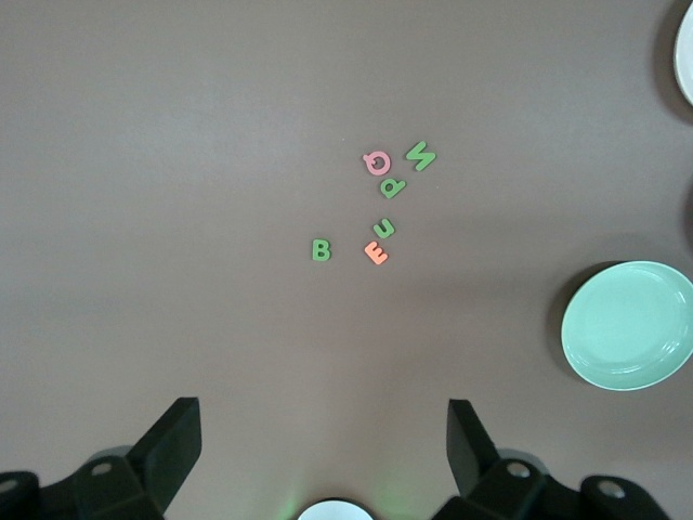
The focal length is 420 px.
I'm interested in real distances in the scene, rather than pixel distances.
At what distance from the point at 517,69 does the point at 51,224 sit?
0.704 m

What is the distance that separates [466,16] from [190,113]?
0.394 metres

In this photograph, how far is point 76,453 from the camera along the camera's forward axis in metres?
0.707

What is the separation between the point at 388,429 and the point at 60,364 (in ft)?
1.777

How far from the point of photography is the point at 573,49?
549 mm

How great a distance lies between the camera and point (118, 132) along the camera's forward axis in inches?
23.31

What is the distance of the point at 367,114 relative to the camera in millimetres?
576

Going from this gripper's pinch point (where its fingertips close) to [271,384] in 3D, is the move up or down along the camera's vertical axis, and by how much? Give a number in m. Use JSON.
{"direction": "down", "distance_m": 0.128}

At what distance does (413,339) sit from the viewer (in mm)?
644

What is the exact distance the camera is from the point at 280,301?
63.8 centimetres

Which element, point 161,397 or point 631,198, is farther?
point 161,397

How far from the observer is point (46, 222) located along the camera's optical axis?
0.623 m

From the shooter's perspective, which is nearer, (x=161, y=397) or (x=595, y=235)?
(x=595, y=235)

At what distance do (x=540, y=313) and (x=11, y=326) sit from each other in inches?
32.53

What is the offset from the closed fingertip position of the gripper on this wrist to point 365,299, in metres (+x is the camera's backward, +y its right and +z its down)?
(-0.468, 0.034, -0.010)

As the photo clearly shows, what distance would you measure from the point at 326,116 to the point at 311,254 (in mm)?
195

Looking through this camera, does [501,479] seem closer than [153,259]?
Yes

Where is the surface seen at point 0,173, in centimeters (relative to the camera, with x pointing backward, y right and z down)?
(-61.0, -51.2, -13.3)

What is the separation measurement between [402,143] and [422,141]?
2.9cm

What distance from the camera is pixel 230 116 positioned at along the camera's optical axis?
58.2cm

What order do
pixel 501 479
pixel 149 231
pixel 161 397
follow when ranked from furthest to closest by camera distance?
pixel 161 397
pixel 149 231
pixel 501 479

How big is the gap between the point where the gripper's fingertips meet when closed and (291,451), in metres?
0.589

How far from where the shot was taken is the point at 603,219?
595 mm

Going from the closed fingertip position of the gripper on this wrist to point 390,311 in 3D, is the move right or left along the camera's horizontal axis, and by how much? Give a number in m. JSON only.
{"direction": "right", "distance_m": 0.071}

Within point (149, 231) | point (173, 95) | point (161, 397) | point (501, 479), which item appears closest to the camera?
point (501, 479)

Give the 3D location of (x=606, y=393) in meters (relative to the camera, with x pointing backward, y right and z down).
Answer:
(-0.652, 0.402, 0.202)

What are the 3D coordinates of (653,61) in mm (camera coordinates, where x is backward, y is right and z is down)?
(-549, 400, -268)
